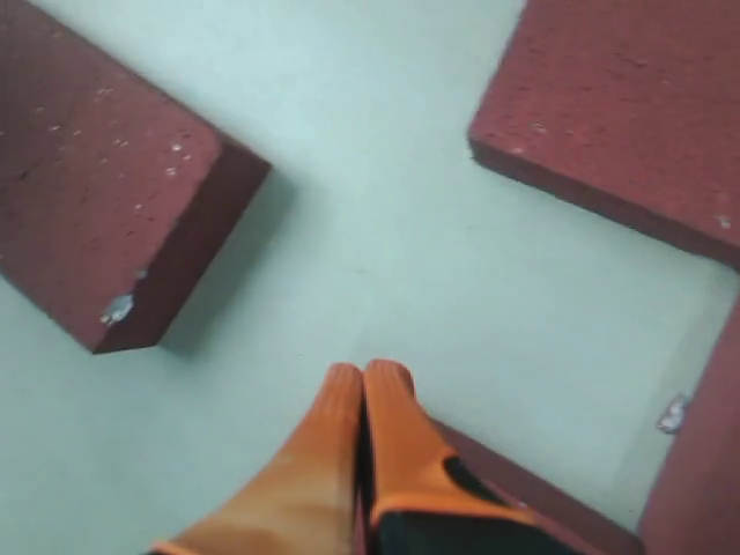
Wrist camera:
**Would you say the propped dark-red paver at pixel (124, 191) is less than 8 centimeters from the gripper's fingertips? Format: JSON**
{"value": false}

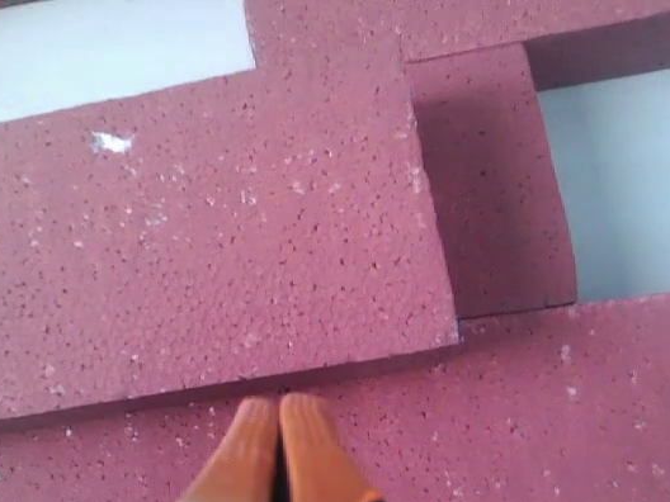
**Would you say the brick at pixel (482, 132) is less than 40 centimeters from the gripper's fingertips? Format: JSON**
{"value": true}

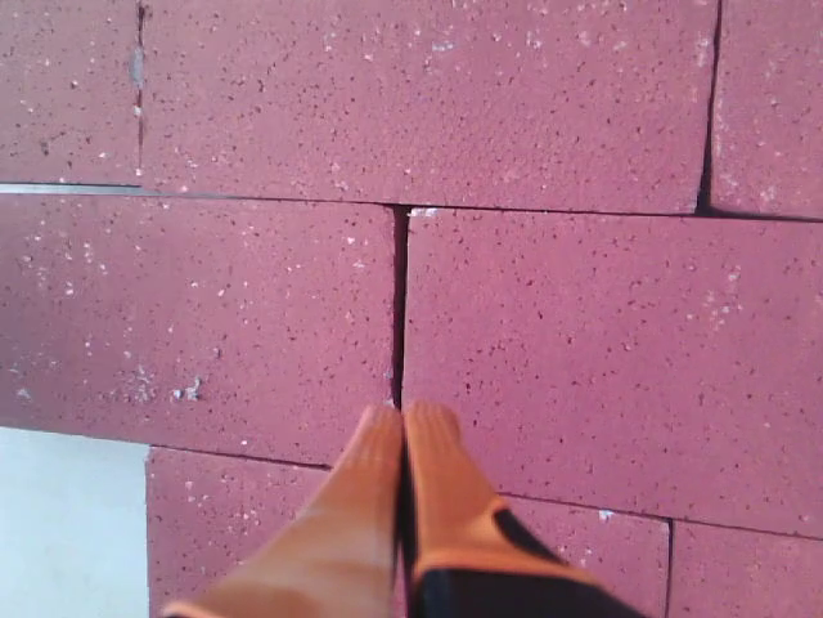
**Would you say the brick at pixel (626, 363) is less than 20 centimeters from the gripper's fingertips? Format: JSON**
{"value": true}

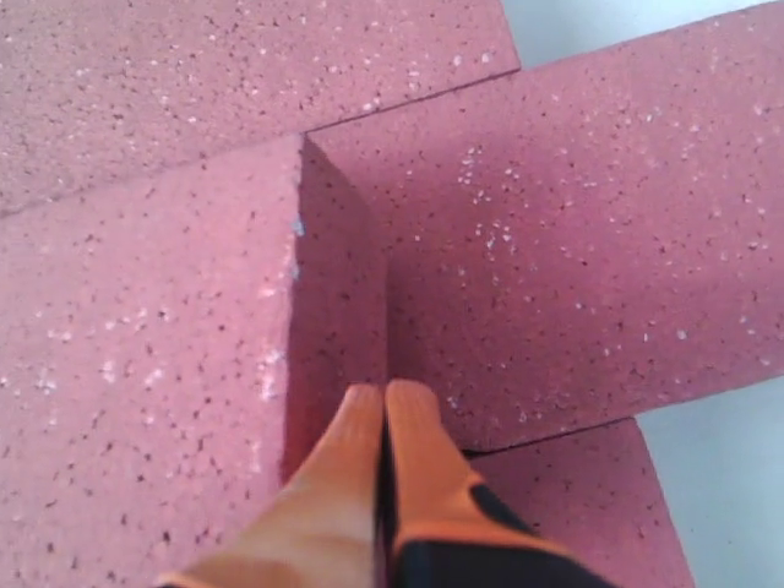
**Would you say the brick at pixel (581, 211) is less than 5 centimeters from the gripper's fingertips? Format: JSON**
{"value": false}

